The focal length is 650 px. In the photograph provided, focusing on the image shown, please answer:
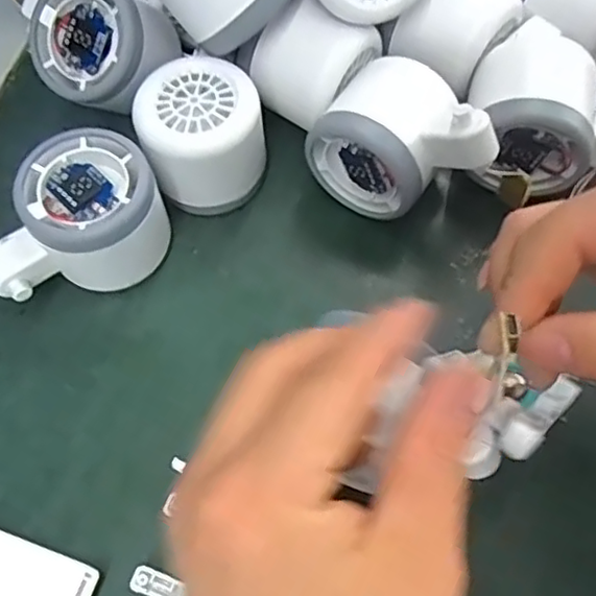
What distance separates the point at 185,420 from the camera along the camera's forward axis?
0.281 metres

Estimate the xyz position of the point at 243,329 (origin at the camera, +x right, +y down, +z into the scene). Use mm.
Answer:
(-25, 15, 298)

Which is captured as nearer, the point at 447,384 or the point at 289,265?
the point at 447,384

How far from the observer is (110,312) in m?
0.303

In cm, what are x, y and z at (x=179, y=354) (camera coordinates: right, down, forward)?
(-5.5, 2.6, 29.5)

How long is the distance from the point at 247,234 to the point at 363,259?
0.194ft

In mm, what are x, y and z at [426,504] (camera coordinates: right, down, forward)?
(30, 48, 148)

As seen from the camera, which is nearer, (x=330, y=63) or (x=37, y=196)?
(x=37, y=196)

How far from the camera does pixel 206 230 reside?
12.78 inches

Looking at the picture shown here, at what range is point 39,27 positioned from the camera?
31.0 centimetres

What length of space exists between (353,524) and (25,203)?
0.662 ft

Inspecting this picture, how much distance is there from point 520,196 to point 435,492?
208 millimetres

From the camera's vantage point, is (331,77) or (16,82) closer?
(331,77)

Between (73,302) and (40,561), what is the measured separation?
0.115 metres

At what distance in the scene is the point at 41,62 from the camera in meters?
0.312

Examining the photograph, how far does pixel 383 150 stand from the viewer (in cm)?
27.6

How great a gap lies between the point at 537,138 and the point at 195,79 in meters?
0.156

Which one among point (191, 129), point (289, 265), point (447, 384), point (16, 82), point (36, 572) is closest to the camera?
point (447, 384)

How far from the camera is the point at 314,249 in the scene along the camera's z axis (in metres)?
0.317

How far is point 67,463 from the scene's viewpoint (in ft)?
0.896

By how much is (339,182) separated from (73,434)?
0.169 metres

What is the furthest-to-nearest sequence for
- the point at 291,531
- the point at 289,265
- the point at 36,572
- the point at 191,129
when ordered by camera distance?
the point at 289,265, the point at 191,129, the point at 36,572, the point at 291,531

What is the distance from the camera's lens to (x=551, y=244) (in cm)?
17.8
